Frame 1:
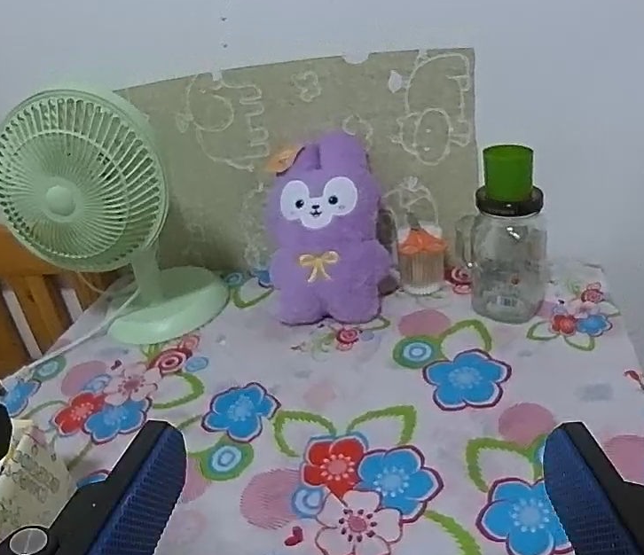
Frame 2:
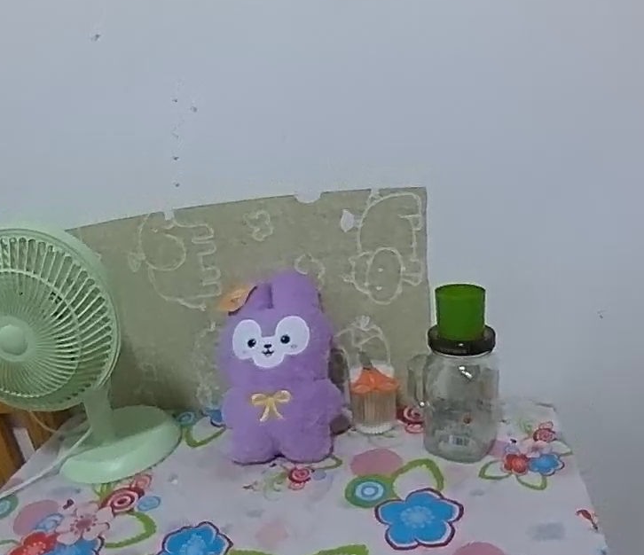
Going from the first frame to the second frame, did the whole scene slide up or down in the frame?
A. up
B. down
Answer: B
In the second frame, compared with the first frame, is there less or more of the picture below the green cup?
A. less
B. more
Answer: A
